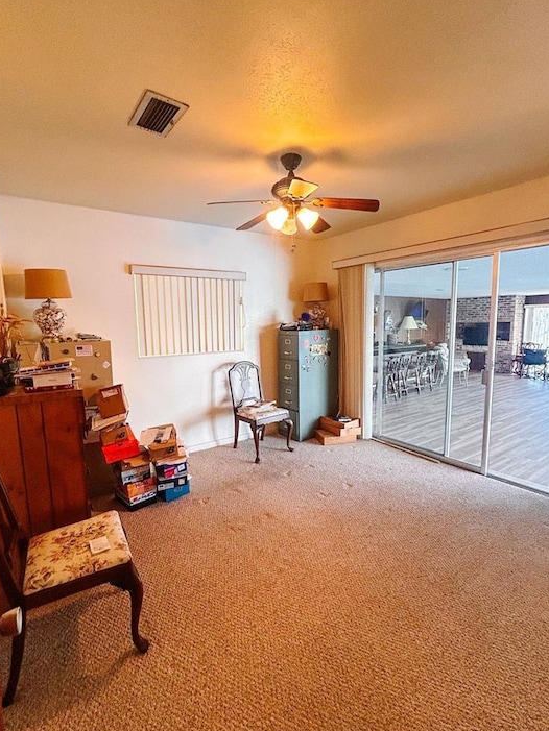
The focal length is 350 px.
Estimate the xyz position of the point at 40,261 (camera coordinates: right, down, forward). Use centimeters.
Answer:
(-208, -92, 313)

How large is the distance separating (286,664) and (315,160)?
2.85 metres

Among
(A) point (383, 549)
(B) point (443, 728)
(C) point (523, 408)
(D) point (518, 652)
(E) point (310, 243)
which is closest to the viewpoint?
(B) point (443, 728)

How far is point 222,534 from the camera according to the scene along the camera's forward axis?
245cm

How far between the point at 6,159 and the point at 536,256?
15.7 ft

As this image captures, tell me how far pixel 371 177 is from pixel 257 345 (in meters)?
2.38

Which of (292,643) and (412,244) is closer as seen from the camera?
(292,643)

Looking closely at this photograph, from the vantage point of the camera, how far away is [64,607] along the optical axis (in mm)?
1861

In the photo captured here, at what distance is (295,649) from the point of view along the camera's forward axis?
1.58 m

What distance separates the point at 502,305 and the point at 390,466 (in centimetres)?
773

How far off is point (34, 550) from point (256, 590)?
112cm

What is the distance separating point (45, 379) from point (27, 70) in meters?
1.40

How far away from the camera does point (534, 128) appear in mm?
2001

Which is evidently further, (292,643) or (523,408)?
(523,408)

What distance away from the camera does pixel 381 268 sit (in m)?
4.15

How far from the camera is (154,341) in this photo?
12.5 feet

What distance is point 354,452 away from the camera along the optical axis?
12.9ft

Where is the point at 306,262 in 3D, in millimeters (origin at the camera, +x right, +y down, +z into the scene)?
(436, -1411, 4808)

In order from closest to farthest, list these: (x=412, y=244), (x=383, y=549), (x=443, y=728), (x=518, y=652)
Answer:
(x=443, y=728), (x=518, y=652), (x=383, y=549), (x=412, y=244)

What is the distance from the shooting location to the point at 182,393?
3999mm

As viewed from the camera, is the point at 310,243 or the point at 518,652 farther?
the point at 310,243

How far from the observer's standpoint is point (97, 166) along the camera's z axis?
2481mm

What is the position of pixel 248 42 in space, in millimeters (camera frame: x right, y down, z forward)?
(-100, -1277, 1393)
